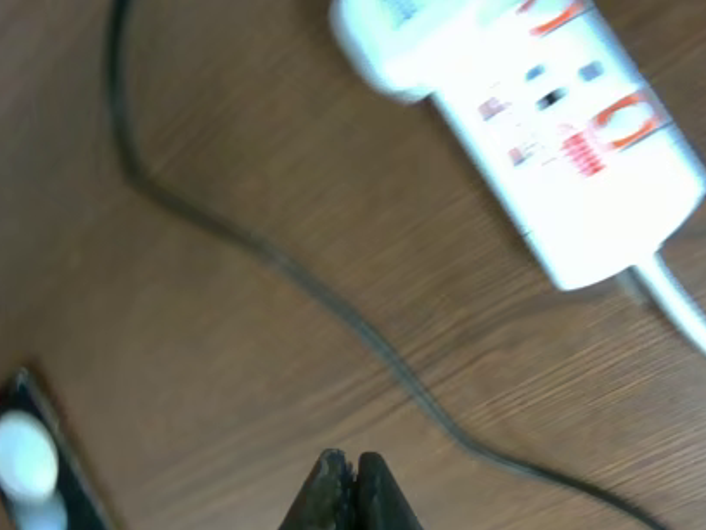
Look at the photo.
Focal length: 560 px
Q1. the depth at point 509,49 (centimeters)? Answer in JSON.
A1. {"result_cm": 22.7}

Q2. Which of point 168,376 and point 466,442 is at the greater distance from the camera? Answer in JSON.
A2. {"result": "point 168,376"}

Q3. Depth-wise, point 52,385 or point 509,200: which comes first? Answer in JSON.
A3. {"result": "point 509,200"}

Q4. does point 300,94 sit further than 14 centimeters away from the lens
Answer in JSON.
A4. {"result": true}

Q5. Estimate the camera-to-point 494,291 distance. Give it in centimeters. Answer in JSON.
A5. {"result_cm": 26.3}

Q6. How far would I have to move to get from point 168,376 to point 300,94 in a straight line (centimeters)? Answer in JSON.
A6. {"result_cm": 17.5}

